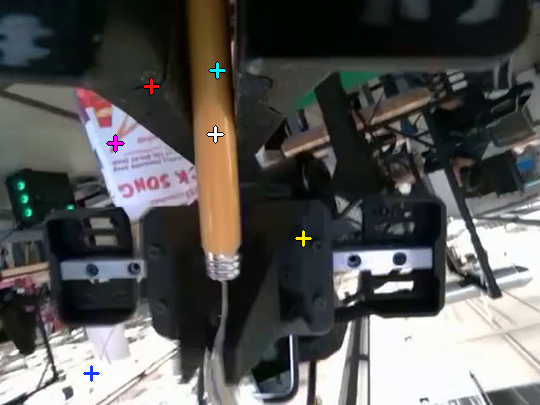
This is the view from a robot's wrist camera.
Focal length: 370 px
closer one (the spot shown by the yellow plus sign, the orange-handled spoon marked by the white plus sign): the orange-handled spoon marked by the white plus sign
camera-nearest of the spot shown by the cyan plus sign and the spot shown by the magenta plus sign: the spot shown by the cyan plus sign
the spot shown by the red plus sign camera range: 62 millimeters
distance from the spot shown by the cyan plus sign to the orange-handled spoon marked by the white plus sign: 13 millimeters
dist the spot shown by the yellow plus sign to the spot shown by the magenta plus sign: 388 millimeters
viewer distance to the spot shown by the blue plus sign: 4043 millimeters
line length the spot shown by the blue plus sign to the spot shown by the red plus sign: 4852 millimeters
